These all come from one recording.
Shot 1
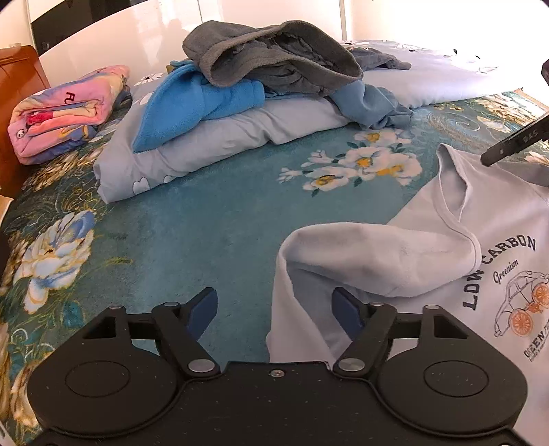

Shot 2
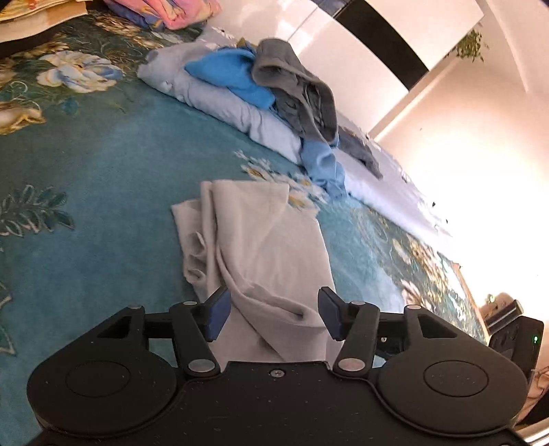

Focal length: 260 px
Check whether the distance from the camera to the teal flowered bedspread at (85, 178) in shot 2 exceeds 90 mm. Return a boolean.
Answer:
true
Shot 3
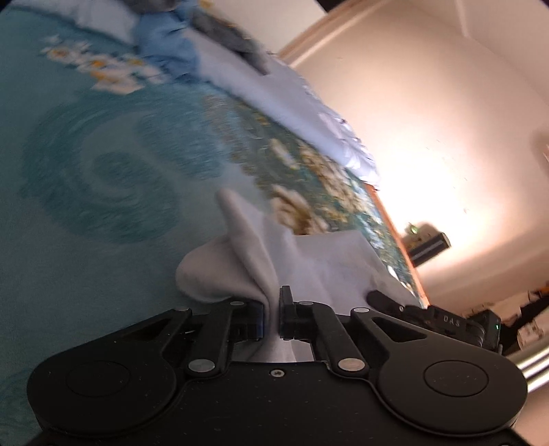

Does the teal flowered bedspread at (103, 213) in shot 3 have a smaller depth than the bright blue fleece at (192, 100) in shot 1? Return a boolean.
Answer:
true
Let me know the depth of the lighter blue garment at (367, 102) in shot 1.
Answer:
approximately 343 mm
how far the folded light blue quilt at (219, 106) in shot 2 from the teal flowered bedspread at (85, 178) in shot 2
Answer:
approximately 302 mm
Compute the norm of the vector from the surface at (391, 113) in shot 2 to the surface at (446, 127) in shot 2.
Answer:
approximately 995 mm
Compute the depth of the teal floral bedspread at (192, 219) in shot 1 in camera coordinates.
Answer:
approximately 275 mm
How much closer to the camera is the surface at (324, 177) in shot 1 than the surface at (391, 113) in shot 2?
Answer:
2927 mm
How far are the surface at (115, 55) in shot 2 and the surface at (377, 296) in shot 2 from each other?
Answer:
approximately 741 mm
